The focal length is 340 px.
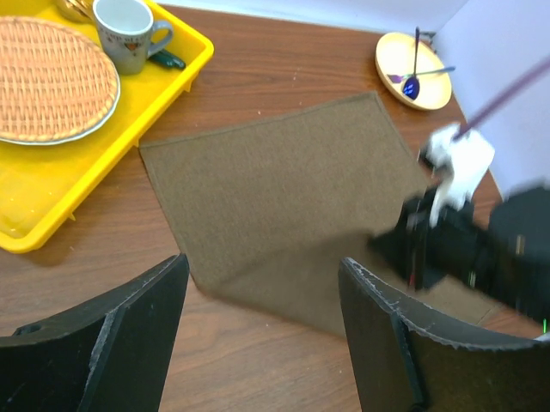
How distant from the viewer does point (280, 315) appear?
0.448 m

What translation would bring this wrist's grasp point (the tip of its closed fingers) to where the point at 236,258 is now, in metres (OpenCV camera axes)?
(-0.051, 0.043, 0.305)

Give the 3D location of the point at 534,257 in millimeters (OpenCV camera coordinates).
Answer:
(157, 30, 204)

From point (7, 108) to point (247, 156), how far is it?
0.295 metres

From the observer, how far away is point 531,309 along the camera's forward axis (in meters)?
0.247

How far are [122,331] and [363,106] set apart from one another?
2.115 ft

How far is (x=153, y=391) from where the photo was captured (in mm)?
109

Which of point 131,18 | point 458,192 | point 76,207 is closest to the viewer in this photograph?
point 458,192

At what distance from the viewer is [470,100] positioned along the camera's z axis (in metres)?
0.824

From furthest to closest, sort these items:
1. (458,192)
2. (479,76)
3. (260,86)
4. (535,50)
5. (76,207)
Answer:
(479,76) > (535,50) > (260,86) > (76,207) > (458,192)

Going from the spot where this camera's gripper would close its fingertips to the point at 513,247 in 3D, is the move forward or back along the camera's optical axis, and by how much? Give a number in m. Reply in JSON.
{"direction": "forward", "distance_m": 0.062}

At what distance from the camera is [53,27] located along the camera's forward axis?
16.60 inches

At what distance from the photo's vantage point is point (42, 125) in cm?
37.7

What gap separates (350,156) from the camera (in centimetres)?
59.4

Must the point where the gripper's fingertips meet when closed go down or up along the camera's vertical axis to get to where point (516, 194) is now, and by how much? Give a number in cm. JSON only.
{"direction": "up", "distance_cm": 3.4}

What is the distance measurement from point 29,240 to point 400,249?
0.378 metres

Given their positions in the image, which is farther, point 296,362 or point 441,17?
point 441,17

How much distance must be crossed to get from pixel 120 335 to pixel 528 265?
0.784 ft

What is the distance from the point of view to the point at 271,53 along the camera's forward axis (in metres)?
0.613

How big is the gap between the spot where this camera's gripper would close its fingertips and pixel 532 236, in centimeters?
17.1

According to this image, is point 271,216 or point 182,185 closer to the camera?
point 182,185

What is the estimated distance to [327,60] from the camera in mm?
663

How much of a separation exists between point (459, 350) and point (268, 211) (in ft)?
1.469

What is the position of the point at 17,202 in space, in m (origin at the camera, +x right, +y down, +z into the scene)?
(-0.299, -0.008, 0.377)

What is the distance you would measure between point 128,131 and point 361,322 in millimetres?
373

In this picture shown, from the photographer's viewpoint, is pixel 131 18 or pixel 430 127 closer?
pixel 131 18

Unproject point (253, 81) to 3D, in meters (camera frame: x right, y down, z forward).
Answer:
(-0.046, -0.218, 0.573)
